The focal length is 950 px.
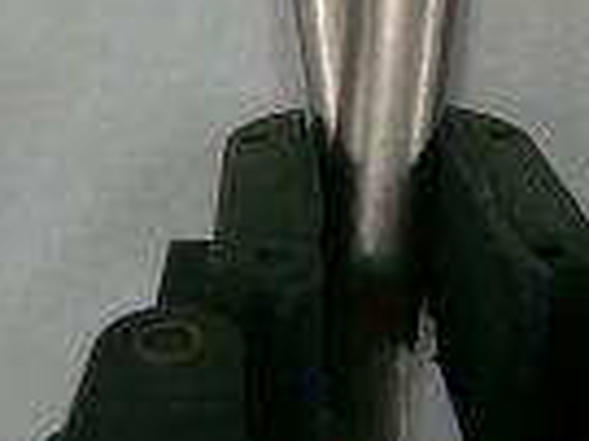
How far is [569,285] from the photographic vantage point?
7.0 centimetres

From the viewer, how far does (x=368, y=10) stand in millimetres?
89

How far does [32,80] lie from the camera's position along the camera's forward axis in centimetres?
11.2

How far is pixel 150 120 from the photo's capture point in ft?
0.365

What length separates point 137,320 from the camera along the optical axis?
7.0 centimetres

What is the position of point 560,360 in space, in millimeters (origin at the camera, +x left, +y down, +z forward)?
(-20, 10, 71)

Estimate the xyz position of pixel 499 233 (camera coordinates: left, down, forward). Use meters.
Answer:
(-0.016, 0.001, 0.075)

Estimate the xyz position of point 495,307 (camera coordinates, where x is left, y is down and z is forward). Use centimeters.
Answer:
(-1.6, 0.7, 7.5)

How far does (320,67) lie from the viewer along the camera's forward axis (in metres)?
0.092

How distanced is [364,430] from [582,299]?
3.1 centimetres

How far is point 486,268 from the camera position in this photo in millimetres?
77

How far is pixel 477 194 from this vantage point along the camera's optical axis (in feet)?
0.263

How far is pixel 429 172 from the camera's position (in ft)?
0.298

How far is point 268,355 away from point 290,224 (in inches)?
0.47
